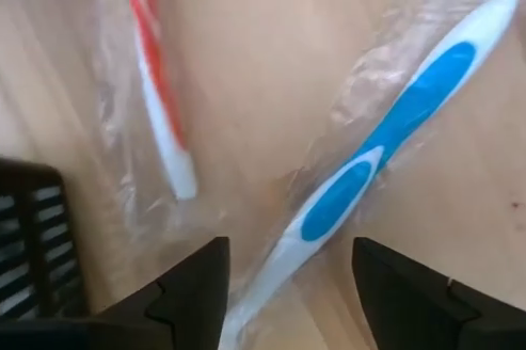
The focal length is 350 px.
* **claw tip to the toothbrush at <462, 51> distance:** 7.7 centimeters
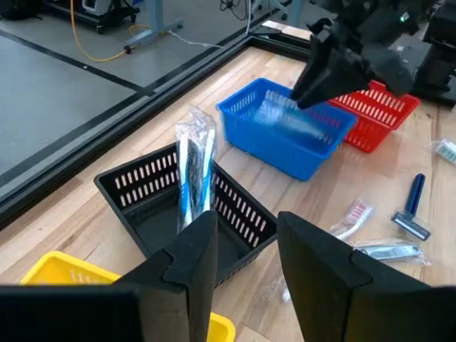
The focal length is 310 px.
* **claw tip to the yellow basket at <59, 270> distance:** 19.3 centimeters
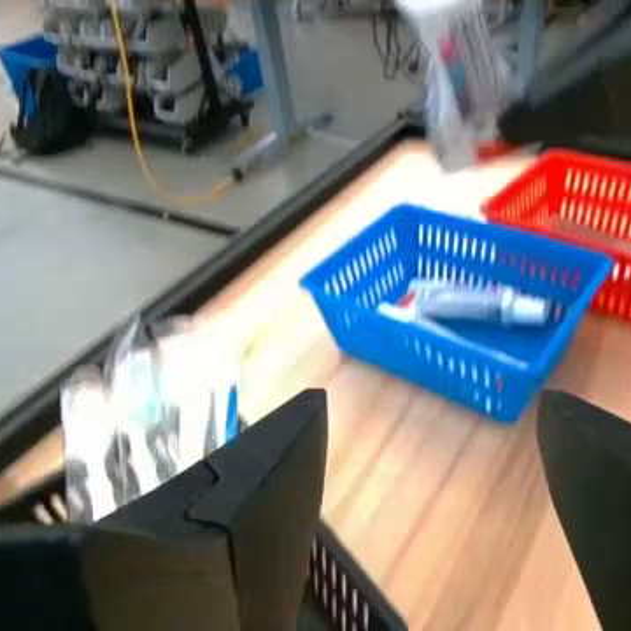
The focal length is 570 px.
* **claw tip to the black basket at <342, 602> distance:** 14.0 centimeters
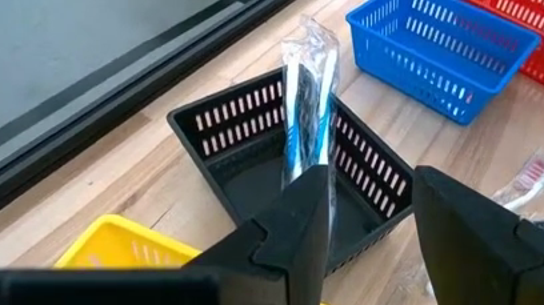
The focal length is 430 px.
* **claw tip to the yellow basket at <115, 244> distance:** 19.2 centimeters
